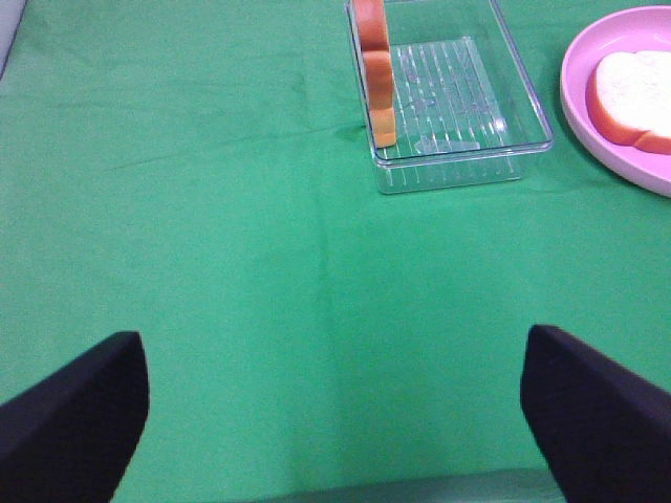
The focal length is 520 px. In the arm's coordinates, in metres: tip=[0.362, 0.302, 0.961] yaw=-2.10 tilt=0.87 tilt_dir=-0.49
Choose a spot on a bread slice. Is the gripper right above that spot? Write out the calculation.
Bread slice: pixel (630, 83)
Where the gripper would land: (340, 459)
Offset right in the picture ≈ 0.247 m
Offset up in the picture ≈ 0.291 m
Picture right, in the arm's axes = (cos(yaw), sin(yaw)) = (cos(-2.10), sin(-2.10)) = (-0.505, -0.863)
Picture up, in the arm's axes = (-sin(yaw), cos(yaw)) = (0.863, -0.505)
Move = offset right * picture right + offset up * picture up = 0.247 * (-0.505, -0.863) + 0.291 * (0.863, -0.505) = (0.126, -0.360) m
Goal = tip + move = (0.362, 0.302) + (0.126, -0.360) = (0.488, -0.058) m
Distance to move = sqrt(0.126^2 + (-0.360)^2) = 0.381 m
Lined up (within 0.02 m)? 0.381 >= 0.02, so no
